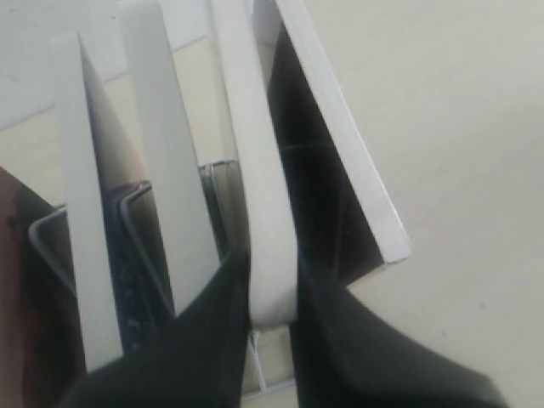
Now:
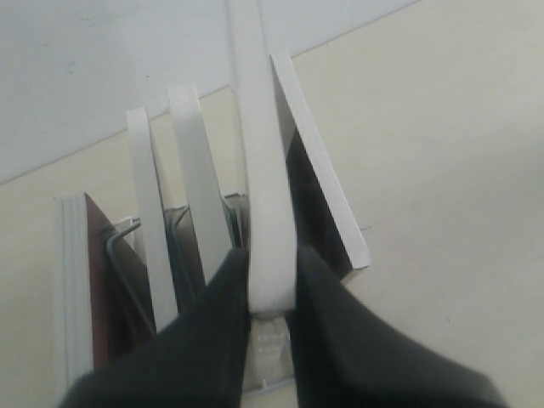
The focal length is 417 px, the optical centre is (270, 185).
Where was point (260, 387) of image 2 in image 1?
[259, 389]
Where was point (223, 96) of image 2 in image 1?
[208, 44]
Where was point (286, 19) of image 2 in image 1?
out of view
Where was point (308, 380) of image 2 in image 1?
on the gripper
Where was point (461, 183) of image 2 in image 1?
[495, 142]
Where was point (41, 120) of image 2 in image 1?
out of view
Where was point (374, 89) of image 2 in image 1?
[389, 32]
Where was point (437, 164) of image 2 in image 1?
[465, 120]
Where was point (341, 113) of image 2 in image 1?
[350, 62]
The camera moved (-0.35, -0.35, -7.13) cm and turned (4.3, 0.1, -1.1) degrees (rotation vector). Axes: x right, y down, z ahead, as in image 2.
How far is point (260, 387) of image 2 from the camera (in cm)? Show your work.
Same point in image 1: (259, 389)
Lens distortion: small
Without the rotation = (259, 389) rotated by (-4.3, -0.1, 1.1) degrees = (253, 429)
Parallax in y = 429 - 387 = 42 px
Pixels from centre = 429 - 185 = 244 px
Depth = (focal length · move down - pixels from centre · move ahead) / parallax = (417 · (-0.35) - 244 · (-7.13)) / 42 = (-145.95 - (-1739.72)) / 42 = 1593.77 / 42 = 37.9 cm
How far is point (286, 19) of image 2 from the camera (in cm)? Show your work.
Same point in image 1: out of view, so can't triangulate
Depth ≈ 45.6 cm
